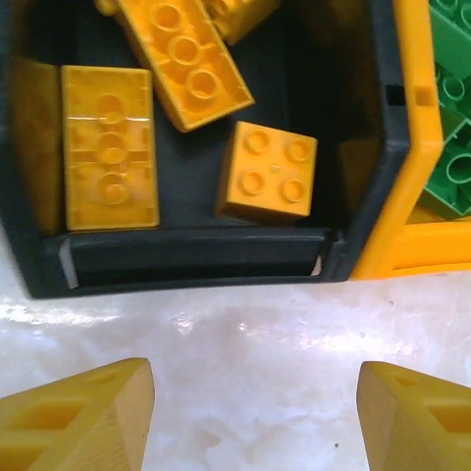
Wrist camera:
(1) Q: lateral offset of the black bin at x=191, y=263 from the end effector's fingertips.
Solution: Left 2.3 centimetres.
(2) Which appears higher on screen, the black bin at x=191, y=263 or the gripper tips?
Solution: The black bin at x=191, y=263.
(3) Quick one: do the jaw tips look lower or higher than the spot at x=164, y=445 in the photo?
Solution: Higher.
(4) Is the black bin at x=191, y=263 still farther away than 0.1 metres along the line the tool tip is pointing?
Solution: No.
